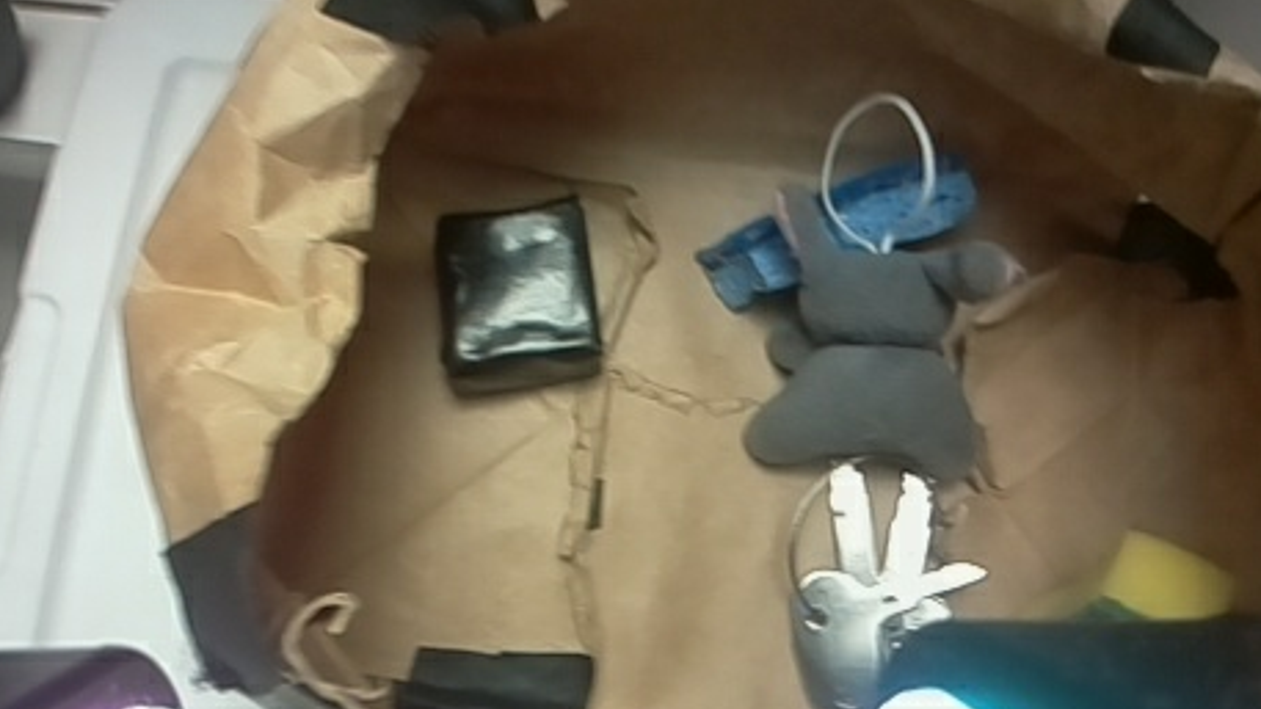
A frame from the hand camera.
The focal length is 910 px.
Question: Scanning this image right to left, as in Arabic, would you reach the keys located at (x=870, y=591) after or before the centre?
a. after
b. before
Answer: b. before

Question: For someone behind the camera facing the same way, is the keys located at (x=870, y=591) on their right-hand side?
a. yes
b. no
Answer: a. yes

